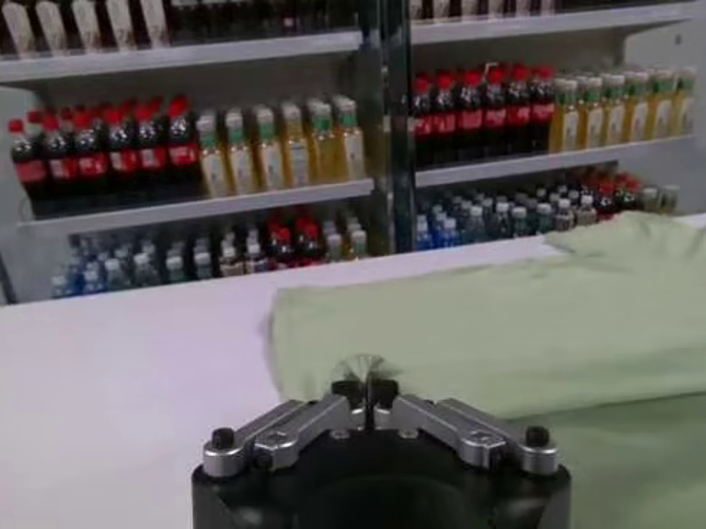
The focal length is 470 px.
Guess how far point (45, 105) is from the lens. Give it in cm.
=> Maybe 130.6cm.
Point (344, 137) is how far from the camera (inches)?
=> Roughly 48.4in from the viewpoint.
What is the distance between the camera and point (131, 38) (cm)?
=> Approximately 105.8cm.
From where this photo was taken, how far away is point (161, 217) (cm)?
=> Point (161, 217) sits about 117.1cm away.
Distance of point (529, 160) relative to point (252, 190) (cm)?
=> They're about 76.3cm apart.
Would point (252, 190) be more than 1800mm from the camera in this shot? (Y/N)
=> N
